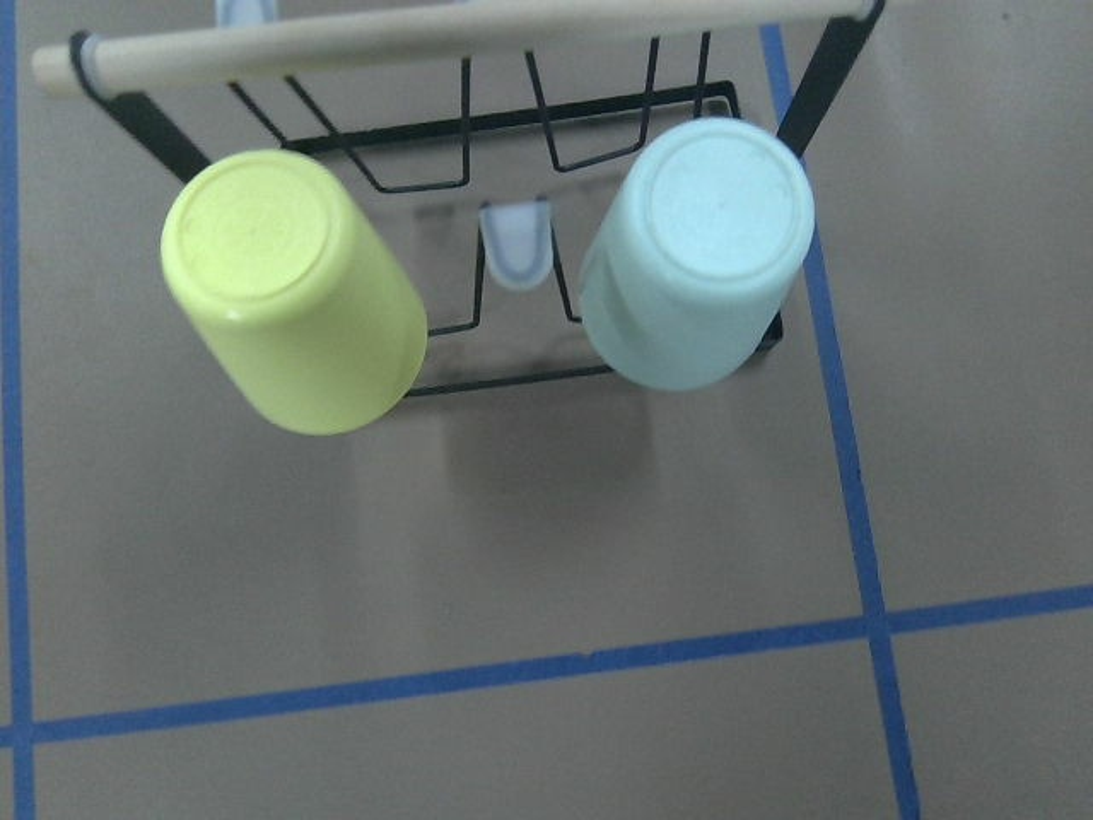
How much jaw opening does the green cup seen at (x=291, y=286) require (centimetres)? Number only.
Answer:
5.9
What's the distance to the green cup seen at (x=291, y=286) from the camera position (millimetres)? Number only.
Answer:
215
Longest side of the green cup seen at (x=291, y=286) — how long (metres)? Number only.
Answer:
0.092
